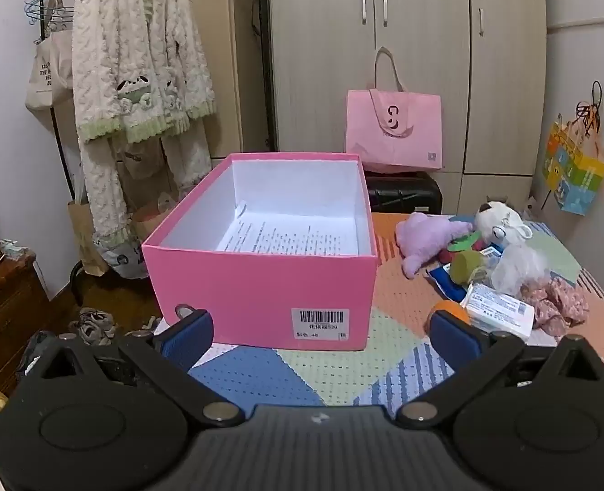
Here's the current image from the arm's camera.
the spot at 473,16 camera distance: 34.0 inches
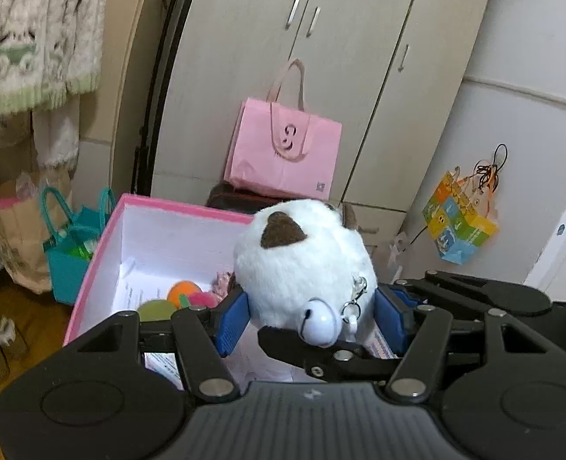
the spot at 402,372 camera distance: 2.6 inches
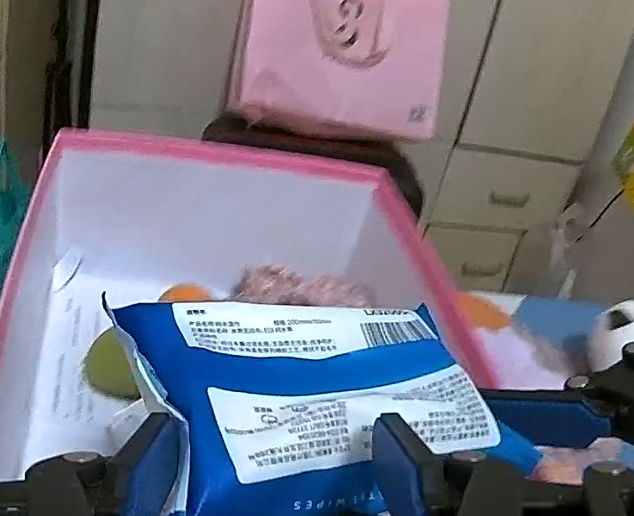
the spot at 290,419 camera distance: 6.2 inches
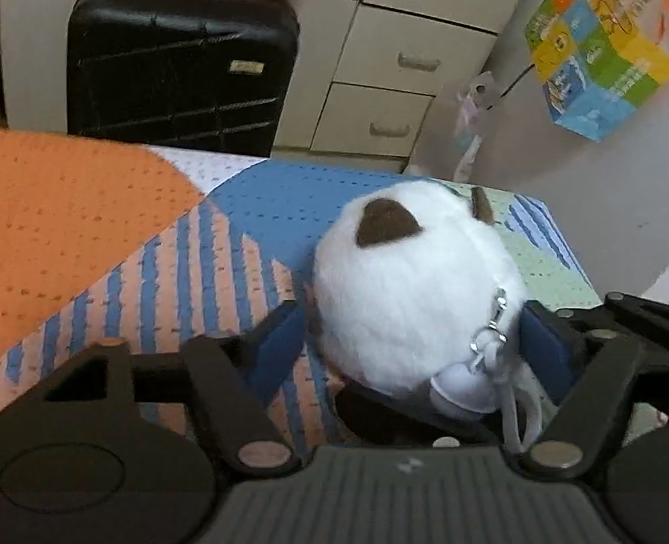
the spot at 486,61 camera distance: 40.1 inches
